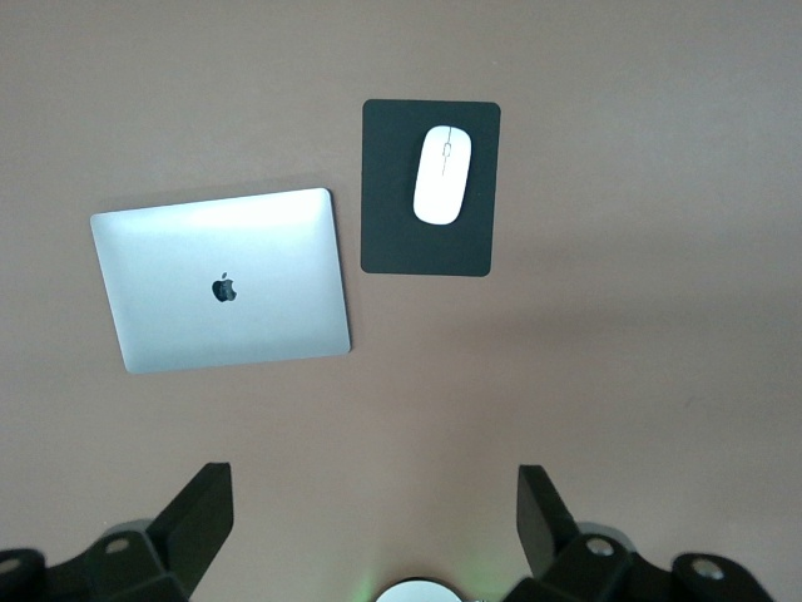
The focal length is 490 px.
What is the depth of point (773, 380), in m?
0.647
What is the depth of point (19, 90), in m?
0.578
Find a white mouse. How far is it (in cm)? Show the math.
Position in the image: (446, 144)
Edges: (433, 224), (450, 127)
Size in the image = √((450 - 433)² + (224 - 127)²) = 98 px
Real size ≈ 11.3 cm
Distance from the camera = focal length × real size / size in the image = 490 × 11.3 / 98 = 56.5 cm
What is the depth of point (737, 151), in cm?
58.5
